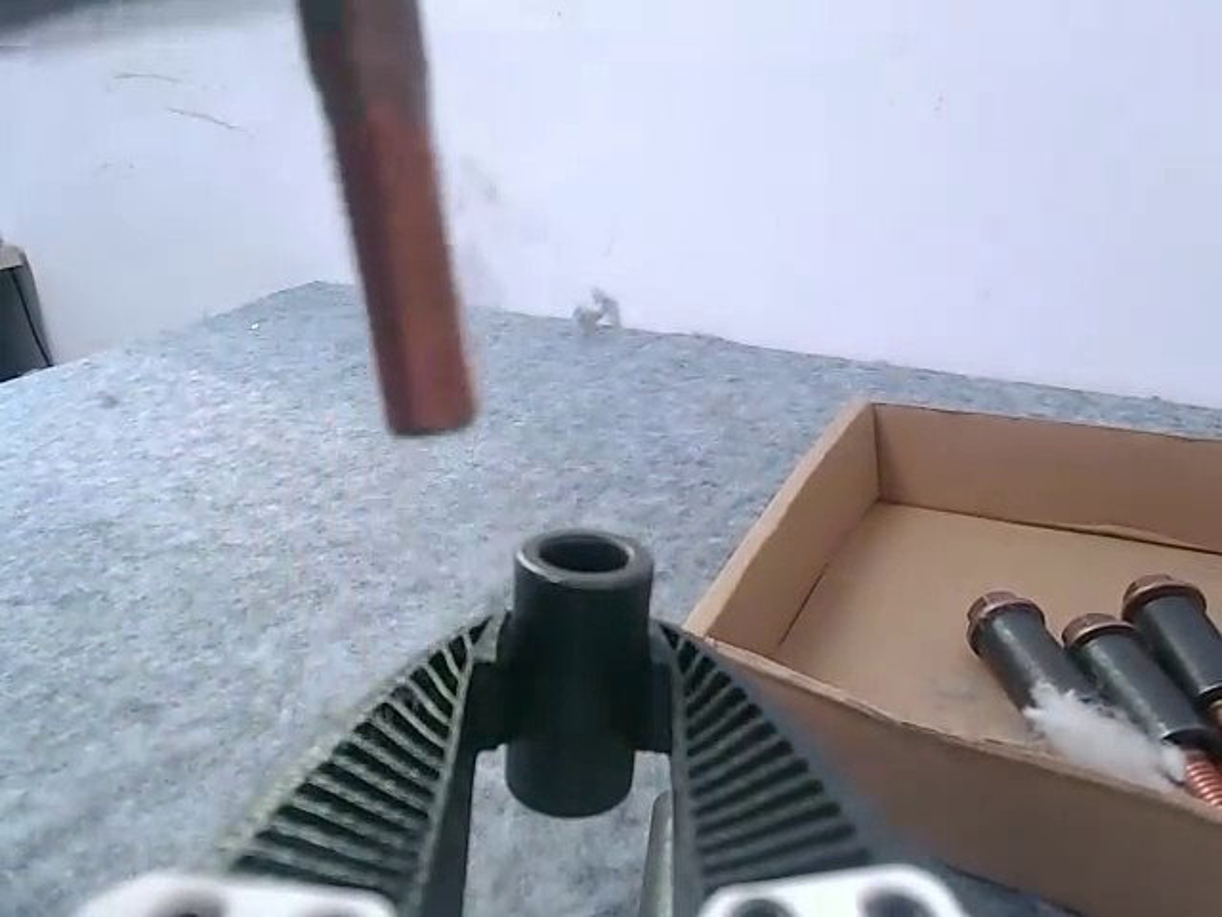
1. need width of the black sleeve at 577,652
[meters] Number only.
0.019
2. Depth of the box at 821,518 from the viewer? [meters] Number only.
0.275
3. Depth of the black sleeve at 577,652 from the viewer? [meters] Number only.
0.111
